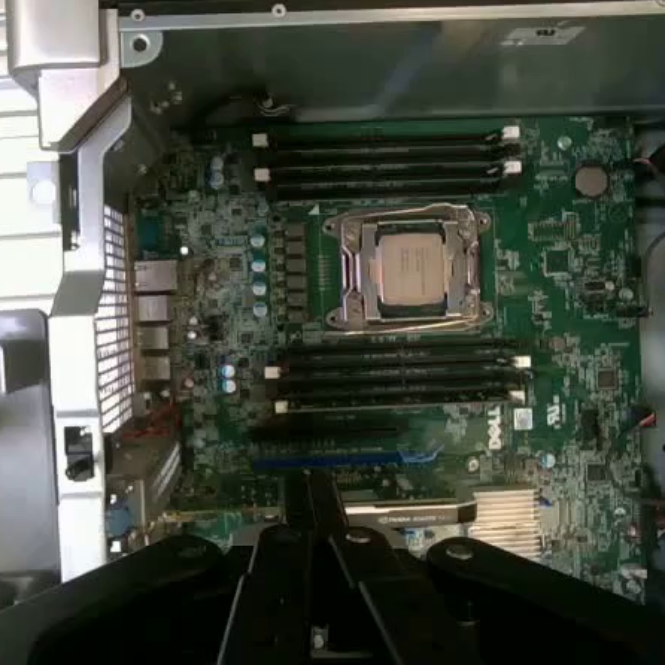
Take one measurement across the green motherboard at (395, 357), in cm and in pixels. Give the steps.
Actual size ≈ 28.8 cm
Edge pixels: (169, 357), (638, 357)
Apparent size = 638 - 169 = 469 px
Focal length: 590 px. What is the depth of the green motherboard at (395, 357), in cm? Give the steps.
Distance from the camera = focal length × actual size / apparent size = 590 × 28.8 / 469 = 36.2 cm
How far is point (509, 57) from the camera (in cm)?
27.0
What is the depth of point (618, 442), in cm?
35.5
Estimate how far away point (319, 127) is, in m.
0.357
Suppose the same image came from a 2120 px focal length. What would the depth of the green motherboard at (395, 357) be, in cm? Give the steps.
Distance from the camera = focal length × actual size / apparent size = 2120 × 28.8 / 469 = 130.2 cm
